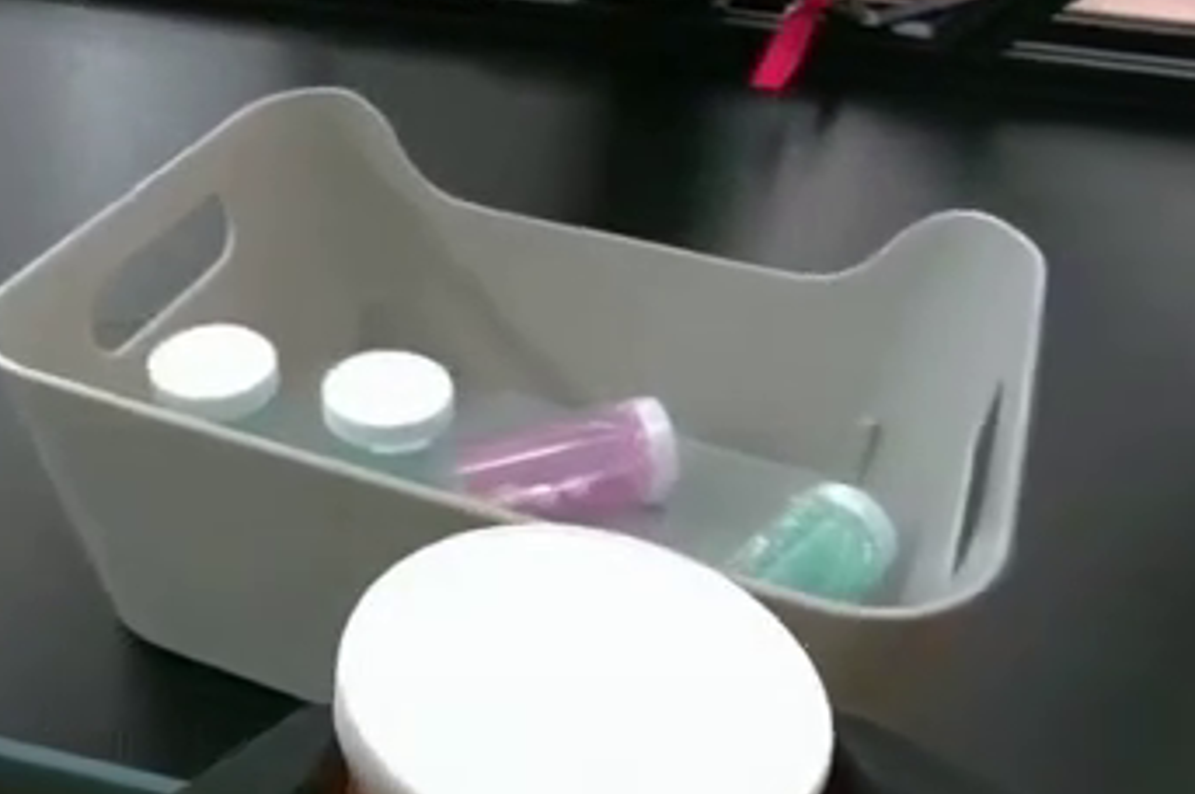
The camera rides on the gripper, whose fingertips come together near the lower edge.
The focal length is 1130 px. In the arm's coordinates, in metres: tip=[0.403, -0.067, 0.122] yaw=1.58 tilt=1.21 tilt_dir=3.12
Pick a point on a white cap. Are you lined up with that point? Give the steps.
White cap: at (573, 733)
Where the gripper would land, going straight down: (584, 757)
Error right in the image ≈ -0.003 m
Error up in the image ≈ -0.010 m (measured parallel to the ground, though from here the point appears above the landing spot)
Image right, in the arm's axes = (cos(yaw), sin(yaw)) = (cos(1.58), sin(1.58)) = (-0.009, 1.000)
Image up, in the arm's axes = (-sin(yaw), cos(yaw)) = (-1.000, -0.009)
Move = error right × image right + error up × image up = -0.003 × (-0.009, 1.000) + (-0.010) × (-1.000, -0.009) = (0.010, -0.003) m
Goal = tip + move = (0.403, -0.067) + (0.010, -0.003) = (0.413, -0.070) m
Length of the move = √(0.010² + (-0.003)²) = 0.010 m
Lined up (within 0.02 m)? 0.010 < 0.02, so yes
